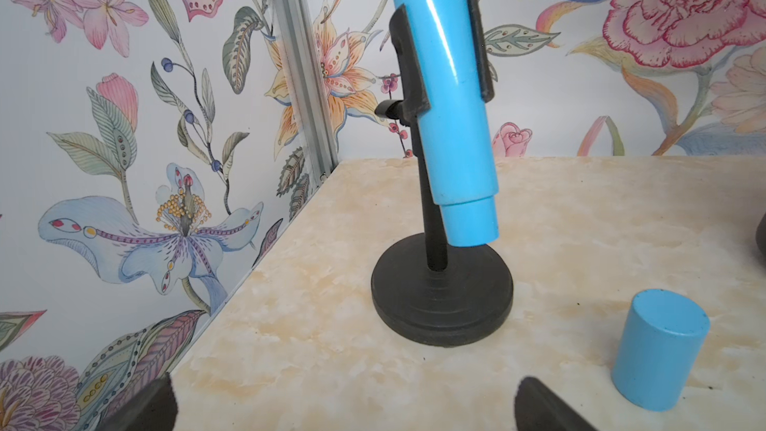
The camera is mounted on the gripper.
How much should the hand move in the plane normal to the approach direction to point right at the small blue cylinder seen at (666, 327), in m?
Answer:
right by 0.155 and down by 0.039
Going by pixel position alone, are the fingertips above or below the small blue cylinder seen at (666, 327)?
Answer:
below
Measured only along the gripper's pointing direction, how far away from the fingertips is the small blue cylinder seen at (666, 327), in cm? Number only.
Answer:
6.2
